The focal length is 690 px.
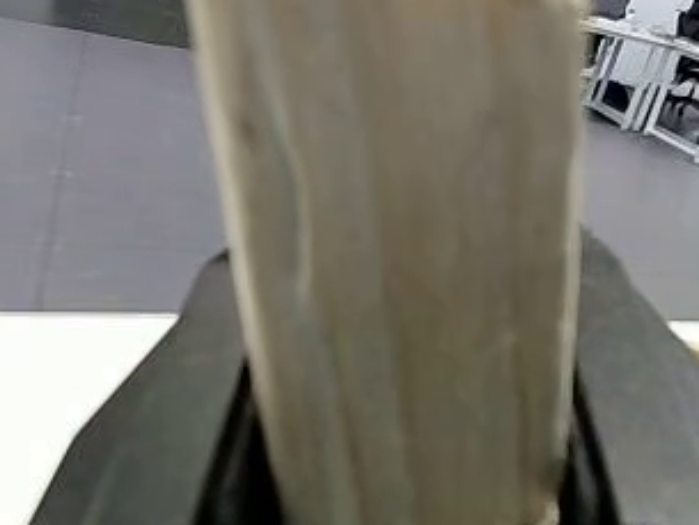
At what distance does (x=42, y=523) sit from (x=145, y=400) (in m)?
0.011

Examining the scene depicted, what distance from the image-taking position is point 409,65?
0.173ft

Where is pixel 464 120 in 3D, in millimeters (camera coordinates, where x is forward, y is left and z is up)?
(53, -9, 11)

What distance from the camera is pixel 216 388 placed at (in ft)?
0.206

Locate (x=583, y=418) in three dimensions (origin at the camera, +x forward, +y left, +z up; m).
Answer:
(0.057, -0.020, -0.013)

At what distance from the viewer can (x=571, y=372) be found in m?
0.058

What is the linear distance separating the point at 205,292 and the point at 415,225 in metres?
0.026

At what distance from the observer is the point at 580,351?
6.1 centimetres

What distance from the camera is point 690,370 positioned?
0.059 meters

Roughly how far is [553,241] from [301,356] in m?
0.023

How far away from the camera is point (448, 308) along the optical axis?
0.057 metres

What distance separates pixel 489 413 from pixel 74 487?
3.3cm

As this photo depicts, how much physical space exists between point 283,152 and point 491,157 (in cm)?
1.6

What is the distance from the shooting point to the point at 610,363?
60 mm

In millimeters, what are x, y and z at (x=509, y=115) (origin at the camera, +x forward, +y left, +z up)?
(53, -13, 12)

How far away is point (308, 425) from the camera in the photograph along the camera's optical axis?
61mm

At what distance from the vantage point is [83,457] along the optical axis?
0.061 meters

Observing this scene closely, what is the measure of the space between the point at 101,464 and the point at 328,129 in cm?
3.2
